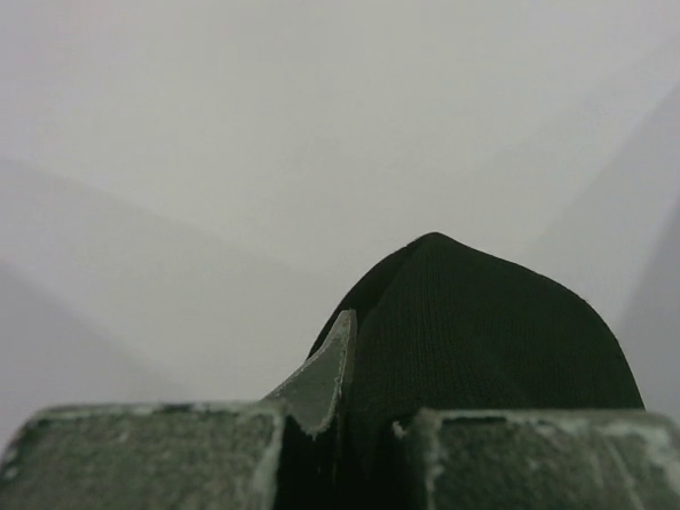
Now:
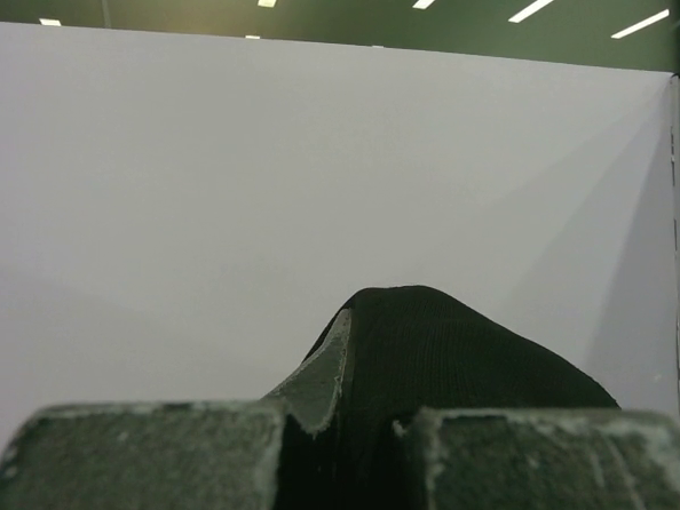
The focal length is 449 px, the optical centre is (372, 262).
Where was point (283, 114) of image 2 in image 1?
[332, 35]
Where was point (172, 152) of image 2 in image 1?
[231, 82]
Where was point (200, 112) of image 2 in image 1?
[254, 39]
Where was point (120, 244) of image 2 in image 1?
[194, 170]
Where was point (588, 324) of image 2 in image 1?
[649, 240]
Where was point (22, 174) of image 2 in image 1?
[108, 111]
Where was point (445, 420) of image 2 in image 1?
on the gripper
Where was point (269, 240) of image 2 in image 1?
[323, 162]
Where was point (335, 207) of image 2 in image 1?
[386, 127]
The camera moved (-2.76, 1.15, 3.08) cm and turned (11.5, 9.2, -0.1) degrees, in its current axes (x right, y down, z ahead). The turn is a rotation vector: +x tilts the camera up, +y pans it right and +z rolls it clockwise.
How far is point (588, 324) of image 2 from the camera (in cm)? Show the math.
Same point in image 1: (649, 240)
Lens distortion: small
With the camera's turn undone = (649, 240) rotated by (-11.5, -9.2, 0.1) degrees = (560, 329)
Disparity in x = 560 − 588 = -28 px
Pixels from centre = 560 − 372 = 188 px
Depth = (focal length × move right − pixels from centre × move ahead) ÷ disparity = (449 × (-2.76) − 188 × 3.08) ÷ (-28) = (-1239.24 − 579.04) ÷ (-28) = -1818.28 ÷ (-28) = 64.9 cm
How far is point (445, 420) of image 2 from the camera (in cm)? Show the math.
Same point in image 1: it moves with the camera, so can't triangulate
Depth ≈ 3.4 cm
